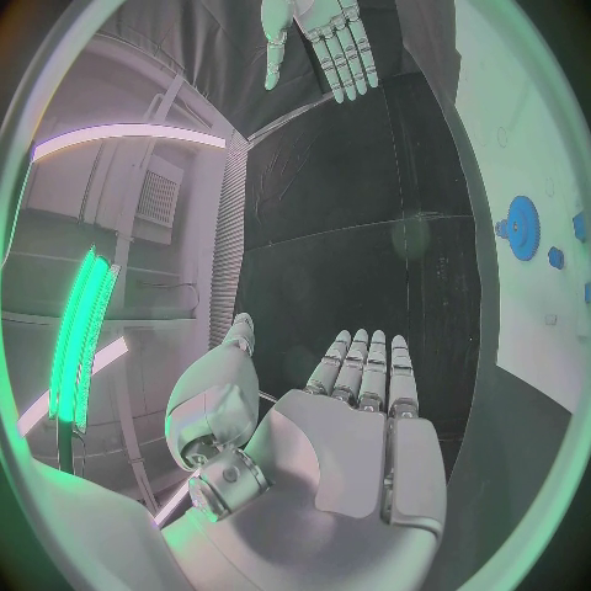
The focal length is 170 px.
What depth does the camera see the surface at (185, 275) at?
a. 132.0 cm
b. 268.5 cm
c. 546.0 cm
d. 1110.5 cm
a
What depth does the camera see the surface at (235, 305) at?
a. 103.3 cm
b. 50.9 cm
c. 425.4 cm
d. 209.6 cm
a
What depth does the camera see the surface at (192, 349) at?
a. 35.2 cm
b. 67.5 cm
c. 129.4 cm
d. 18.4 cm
c
